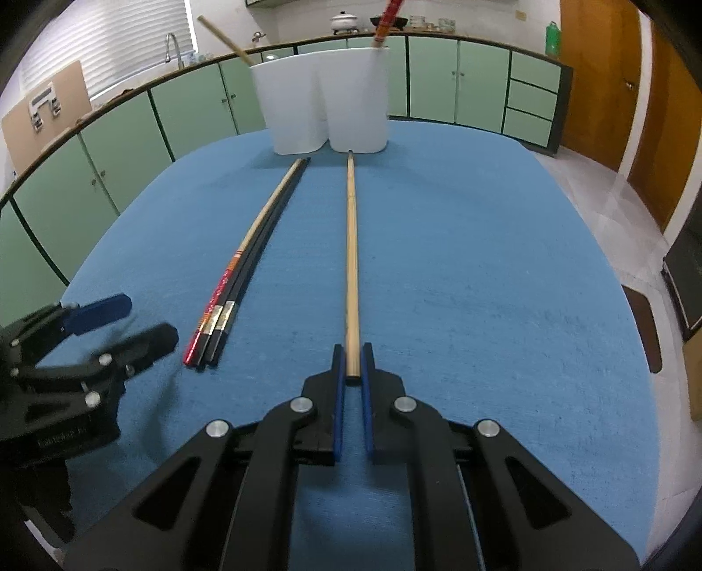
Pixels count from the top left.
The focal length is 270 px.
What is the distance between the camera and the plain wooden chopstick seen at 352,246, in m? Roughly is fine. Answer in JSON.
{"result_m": 0.17}

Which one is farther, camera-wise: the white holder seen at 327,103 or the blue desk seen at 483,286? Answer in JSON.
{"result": "white holder"}

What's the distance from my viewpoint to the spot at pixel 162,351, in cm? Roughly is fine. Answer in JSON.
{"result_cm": 11}

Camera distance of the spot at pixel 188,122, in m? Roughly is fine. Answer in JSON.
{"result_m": 1.07}

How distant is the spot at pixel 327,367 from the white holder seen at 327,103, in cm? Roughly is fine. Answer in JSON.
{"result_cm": 25}

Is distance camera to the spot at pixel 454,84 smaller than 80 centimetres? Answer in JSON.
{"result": false}

